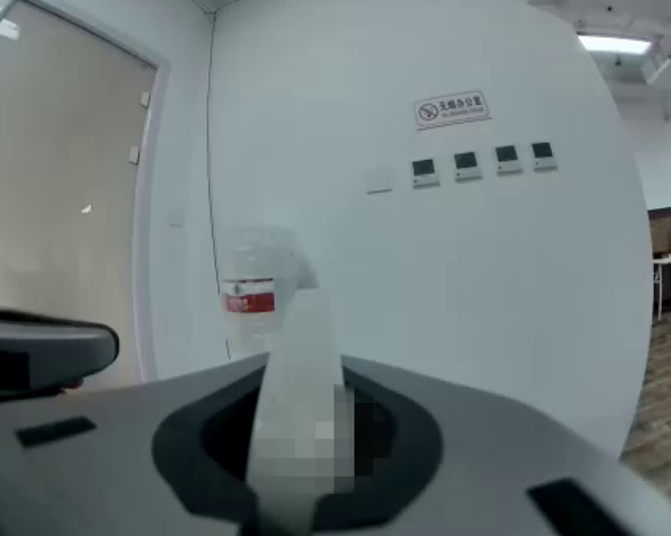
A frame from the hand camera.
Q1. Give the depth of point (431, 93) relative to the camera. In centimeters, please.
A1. 69.2 cm.

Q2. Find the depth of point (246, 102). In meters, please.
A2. Approximately 0.958 m.

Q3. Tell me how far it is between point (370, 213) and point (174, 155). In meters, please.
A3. Roughly 1.096 m in a straight line.

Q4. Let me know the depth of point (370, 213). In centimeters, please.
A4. Maybe 79.1 cm.

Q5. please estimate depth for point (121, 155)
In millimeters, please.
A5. I'd say 779 mm.

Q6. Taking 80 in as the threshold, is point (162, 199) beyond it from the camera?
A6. No.

